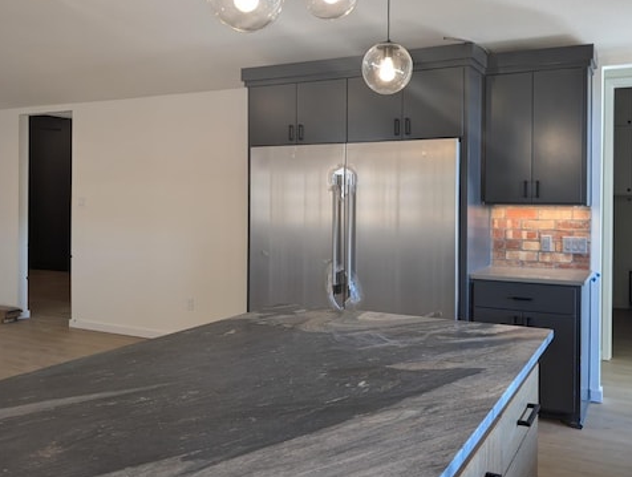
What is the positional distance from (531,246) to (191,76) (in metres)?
3.17

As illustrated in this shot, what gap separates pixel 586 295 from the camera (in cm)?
358

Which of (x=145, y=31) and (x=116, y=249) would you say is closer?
(x=145, y=31)

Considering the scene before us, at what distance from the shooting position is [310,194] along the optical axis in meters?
4.03

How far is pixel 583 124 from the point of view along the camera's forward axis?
3556 mm

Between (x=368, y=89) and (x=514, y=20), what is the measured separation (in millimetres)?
1016

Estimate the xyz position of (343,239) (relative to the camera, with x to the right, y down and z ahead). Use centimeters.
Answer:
(19, 1, 391)

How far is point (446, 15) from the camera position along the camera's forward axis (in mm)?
3502

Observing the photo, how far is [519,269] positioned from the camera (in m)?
3.90

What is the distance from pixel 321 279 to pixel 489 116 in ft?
5.19

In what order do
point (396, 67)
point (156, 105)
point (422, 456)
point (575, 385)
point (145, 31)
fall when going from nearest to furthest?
1. point (422, 456)
2. point (396, 67)
3. point (575, 385)
4. point (145, 31)
5. point (156, 105)

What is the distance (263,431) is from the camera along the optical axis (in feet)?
3.75

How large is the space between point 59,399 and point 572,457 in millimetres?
2681

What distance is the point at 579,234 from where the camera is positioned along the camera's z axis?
12.6 ft

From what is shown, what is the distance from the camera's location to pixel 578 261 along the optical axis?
12.7ft

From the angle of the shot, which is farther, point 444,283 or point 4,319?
point 4,319

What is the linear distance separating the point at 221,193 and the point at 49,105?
2425 mm

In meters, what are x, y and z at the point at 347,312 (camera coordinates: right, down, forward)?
(0.12, 0.29, 2.28)

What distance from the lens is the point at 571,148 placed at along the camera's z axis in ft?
11.8

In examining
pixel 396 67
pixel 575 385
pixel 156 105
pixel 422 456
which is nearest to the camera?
pixel 422 456

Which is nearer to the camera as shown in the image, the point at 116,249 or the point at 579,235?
the point at 579,235

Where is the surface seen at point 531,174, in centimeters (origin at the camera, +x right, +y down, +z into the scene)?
(141, -42, 371)

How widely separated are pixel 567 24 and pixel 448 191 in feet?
4.08
